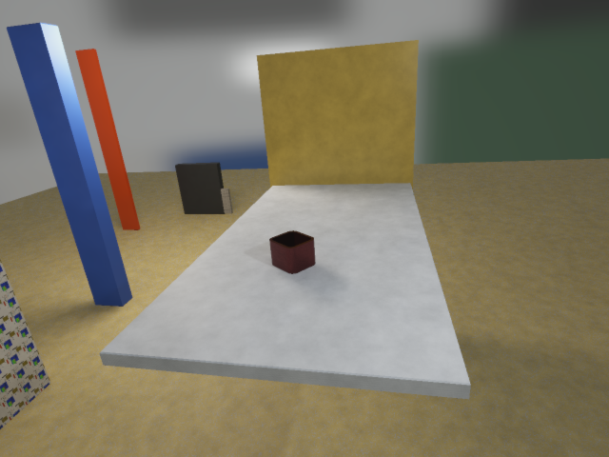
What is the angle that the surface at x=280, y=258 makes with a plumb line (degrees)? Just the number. 0
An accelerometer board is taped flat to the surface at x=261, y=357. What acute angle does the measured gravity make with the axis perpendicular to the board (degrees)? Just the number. 0
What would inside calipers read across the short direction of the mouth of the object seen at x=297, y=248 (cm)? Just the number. 7.0
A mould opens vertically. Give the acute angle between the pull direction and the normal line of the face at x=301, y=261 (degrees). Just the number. 90
